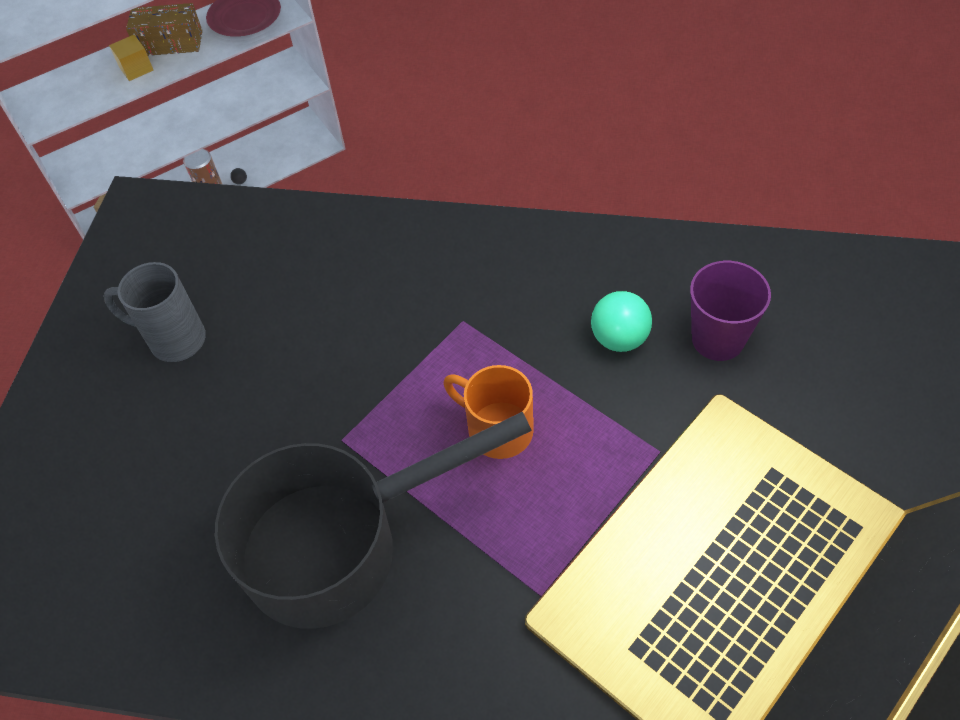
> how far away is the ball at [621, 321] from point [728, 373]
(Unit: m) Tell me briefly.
Just about 0.147 m.
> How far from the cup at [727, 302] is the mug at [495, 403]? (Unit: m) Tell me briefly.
About 0.306 m apart.
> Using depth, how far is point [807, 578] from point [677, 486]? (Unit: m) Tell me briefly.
Somewhere around 0.161 m.
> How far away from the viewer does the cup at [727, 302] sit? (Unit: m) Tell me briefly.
Roughly 1.158 m.
